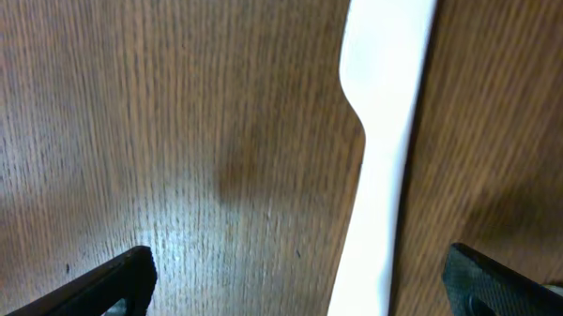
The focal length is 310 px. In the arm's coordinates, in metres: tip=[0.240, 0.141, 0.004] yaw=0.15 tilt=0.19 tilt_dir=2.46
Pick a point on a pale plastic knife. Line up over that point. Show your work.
Pale plastic knife: at (390, 10)
Where the gripper would land: (304, 232)
Gap right in the image ≈ 0.023 m
Gap up in the image ≈ 0.073 m
Image right, in the arm's axes = (cos(yaw), sin(yaw)) = (cos(0.15), sin(0.15)) = (0.989, 0.149)
Image up, in the arm's axes = (-sin(yaw), cos(yaw)) = (-0.149, 0.989)
Move = gap right · image right + gap up · image up = 0.023 · (0.989, 0.149) + 0.073 · (-0.149, 0.989) = (0.012, 0.076) m
New position = tip + move = (0.240, 0.141) + (0.012, 0.076) = (0.252, 0.217) m
Distance to move = √(0.012² + 0.076²) = 0.077 m
Lined up before the move (within 0.02 m)? 0.077 ≥ 0.02, so no
